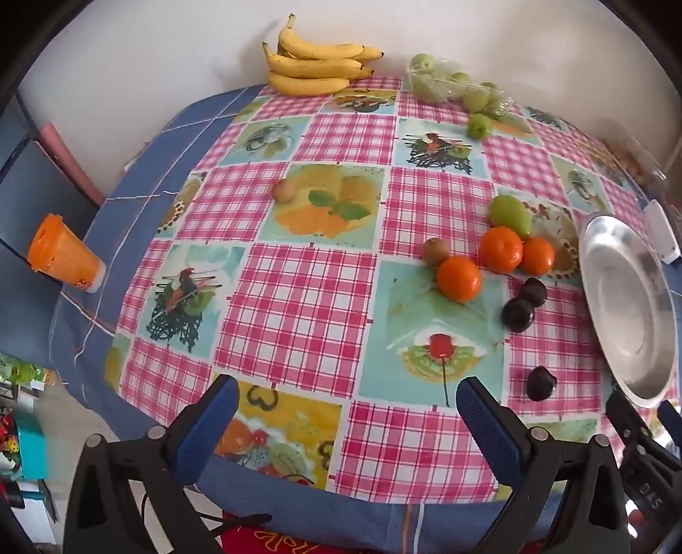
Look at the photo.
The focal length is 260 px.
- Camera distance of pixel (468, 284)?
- Roughly 7.0 in.
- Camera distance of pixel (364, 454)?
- Roughly 6.5 in.
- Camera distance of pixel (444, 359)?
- Roughly 7.3 in.
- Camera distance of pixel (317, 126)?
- Roughly 12.5 in.
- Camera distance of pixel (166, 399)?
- Roughly 7.6 in.
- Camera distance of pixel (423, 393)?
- Roughly 7.0 in.
